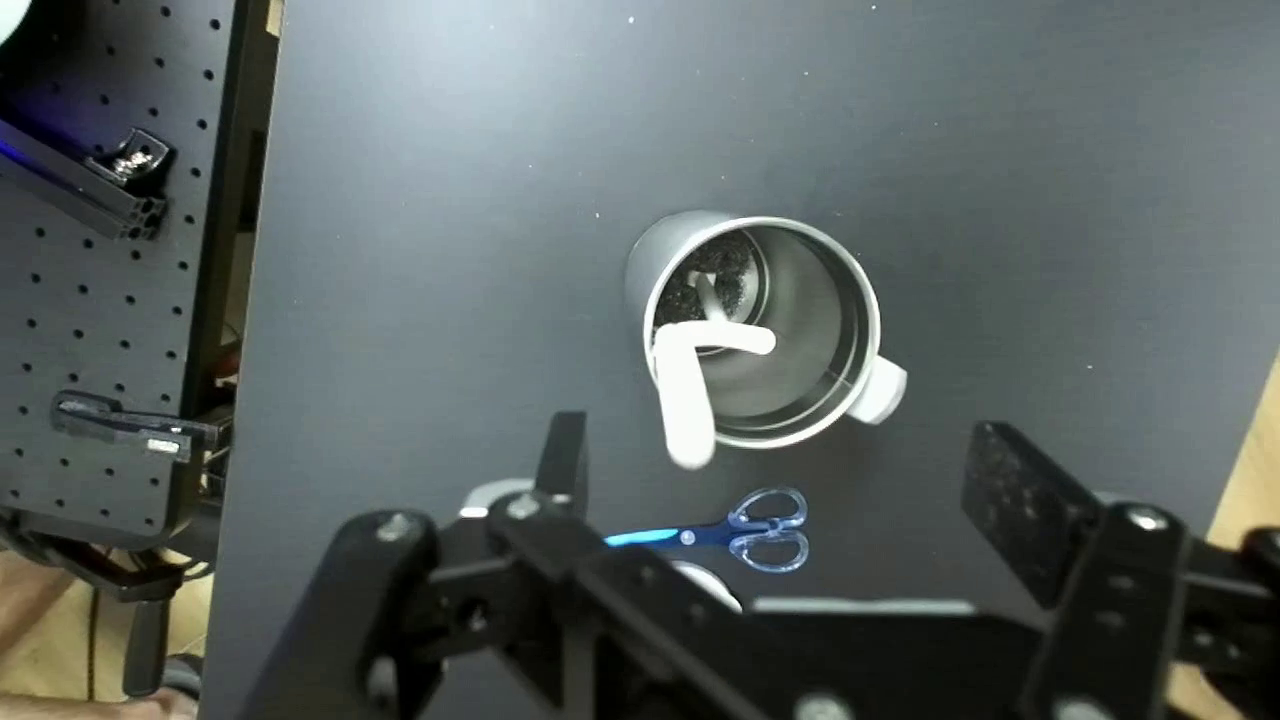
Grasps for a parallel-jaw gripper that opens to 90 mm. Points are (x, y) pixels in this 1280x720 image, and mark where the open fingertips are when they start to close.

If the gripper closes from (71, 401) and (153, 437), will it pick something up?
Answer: No

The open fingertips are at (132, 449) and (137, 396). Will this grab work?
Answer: Yes

